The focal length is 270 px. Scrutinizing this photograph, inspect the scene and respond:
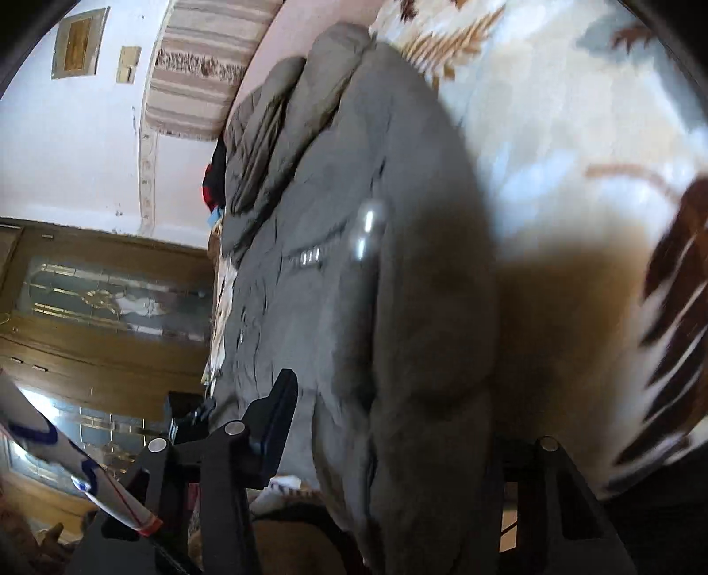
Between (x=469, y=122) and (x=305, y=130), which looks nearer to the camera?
(x=469, y=122)

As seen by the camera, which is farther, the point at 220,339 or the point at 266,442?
the point at 220,339

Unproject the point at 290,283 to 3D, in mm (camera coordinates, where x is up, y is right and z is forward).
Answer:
(18, -52, 231)

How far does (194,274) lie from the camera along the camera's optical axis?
1396 mm

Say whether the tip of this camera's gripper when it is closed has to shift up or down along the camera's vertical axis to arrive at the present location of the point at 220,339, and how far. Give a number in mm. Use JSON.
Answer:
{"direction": "down", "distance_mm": 72}

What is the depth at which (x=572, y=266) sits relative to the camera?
0.079m

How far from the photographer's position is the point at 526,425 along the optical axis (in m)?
0.088

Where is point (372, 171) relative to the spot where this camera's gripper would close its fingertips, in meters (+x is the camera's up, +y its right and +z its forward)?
(0.115, 0.012, 0.017)

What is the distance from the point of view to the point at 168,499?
0.048 metres

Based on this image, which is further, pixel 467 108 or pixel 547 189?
pixel 467 108

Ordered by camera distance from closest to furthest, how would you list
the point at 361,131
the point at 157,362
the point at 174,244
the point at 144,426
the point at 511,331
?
the point at 511,331, the point at 361,131, the point at 144,426, the point at 157,362, the point at 174,244

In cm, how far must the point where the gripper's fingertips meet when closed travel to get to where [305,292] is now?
9.4

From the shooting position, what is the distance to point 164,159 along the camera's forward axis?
0.894m

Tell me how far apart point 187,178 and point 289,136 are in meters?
1.103

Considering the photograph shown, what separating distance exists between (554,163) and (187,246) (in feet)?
5.615

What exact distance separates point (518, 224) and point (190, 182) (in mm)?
1403

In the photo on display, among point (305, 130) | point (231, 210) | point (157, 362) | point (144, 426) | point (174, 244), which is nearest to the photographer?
point (305, 130)

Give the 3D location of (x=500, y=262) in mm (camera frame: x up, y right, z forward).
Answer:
(19, 68, 109)

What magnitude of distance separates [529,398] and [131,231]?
182.9 centimetres

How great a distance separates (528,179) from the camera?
9.2cm

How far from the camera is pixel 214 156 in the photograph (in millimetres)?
869

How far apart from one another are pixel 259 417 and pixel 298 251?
0.532 ft

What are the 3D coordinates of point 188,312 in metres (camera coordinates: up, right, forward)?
(-0.041, -0.898, 1.321)

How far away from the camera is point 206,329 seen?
4.461 feet

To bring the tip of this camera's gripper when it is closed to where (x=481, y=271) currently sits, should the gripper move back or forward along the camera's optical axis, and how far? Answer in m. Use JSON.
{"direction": "back", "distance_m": 0.037}

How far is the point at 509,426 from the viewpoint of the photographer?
95 mm

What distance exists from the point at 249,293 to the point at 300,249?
19.4cm
